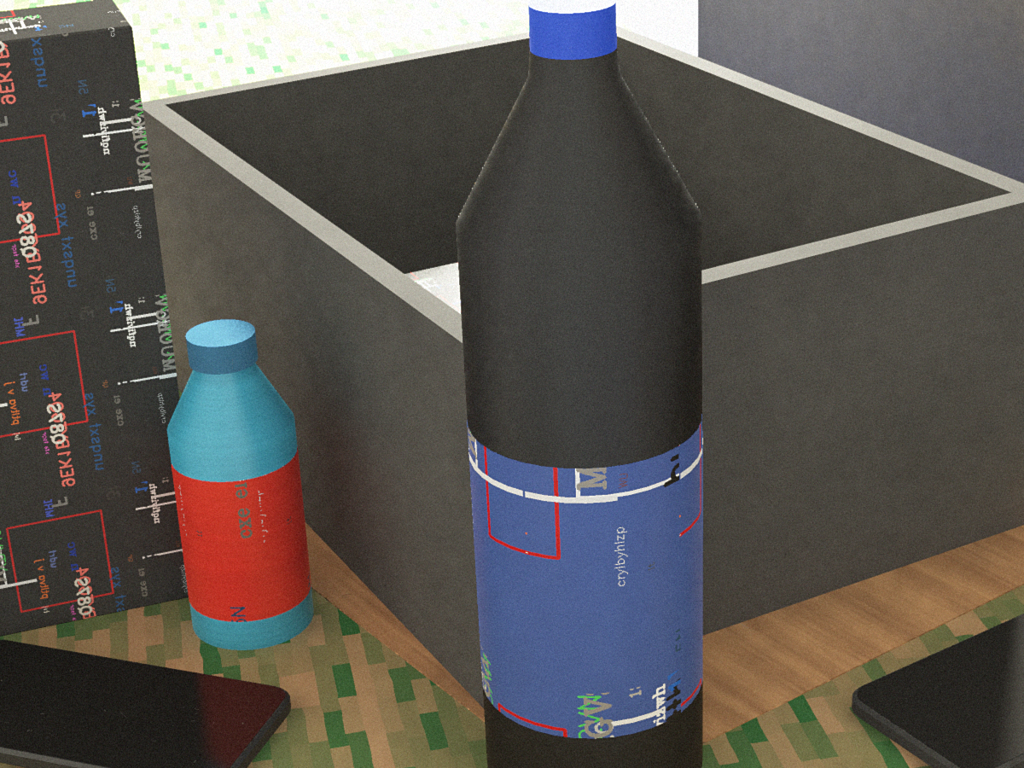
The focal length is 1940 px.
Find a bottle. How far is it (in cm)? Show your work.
Position in the image: (239, 495)
Edges: (219, 320), (255, 649)
Size in pixels = sqrt((255 - 219)^2 + (649 - 320)^2) = 331 px
Actual size ≈ 15.1 cm
Distance = focal length * actual size / size in pixels = 1940 * 15.1 / 331 = 88.5 cm
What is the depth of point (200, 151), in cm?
99.1
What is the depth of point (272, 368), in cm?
96.9
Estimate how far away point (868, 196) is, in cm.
97.8
